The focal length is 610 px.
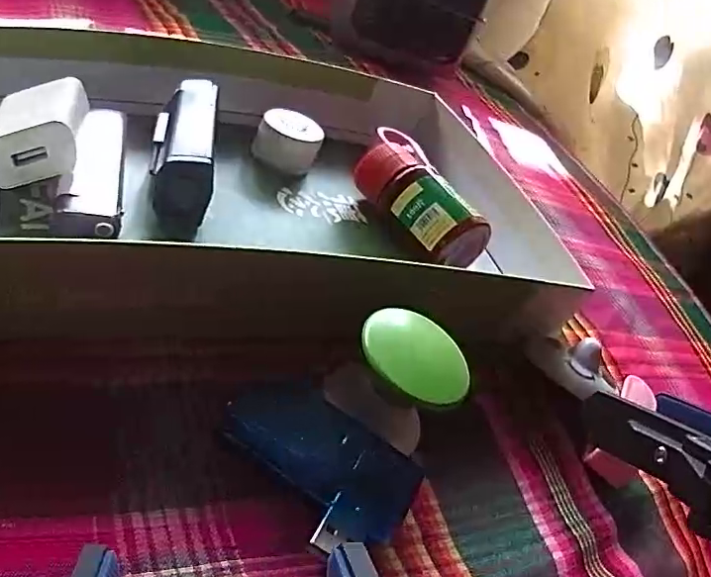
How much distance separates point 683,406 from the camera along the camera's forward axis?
231 mm

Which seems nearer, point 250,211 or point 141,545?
point 141,545

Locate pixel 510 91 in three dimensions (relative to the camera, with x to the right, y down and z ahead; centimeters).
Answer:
(16.1, -19.9, 58.1)

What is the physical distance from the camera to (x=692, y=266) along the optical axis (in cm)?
95.2

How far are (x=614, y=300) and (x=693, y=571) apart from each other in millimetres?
163

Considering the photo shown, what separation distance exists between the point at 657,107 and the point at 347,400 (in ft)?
1.957

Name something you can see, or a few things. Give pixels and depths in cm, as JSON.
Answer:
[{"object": "white cap", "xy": [286, 140], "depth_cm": 24.8}, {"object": "white charger", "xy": [35, 131], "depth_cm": 17.3}, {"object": "green box", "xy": [220, 300], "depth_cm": 16.2}, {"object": "green-topped knob", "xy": [415, 359], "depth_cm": 16.2}, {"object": "blue USB stick", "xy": [324, 458], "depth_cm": 14.7}, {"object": "red-capped bottle", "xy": [423, 212], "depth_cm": 23.6}]

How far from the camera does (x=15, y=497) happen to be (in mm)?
115

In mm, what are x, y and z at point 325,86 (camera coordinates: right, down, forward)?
(-11, -101, 293)

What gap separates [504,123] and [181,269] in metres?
0.404

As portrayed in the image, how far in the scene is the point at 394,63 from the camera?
45.9cm

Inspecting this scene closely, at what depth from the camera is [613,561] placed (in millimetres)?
185

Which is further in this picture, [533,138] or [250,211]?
[533,138]

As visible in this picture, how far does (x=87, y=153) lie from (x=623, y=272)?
318 millimetres

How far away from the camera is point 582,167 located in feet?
1.671

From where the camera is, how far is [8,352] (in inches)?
5.49

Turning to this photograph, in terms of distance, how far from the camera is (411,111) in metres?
0.324

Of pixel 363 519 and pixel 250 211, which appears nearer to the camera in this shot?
pixel 363 519
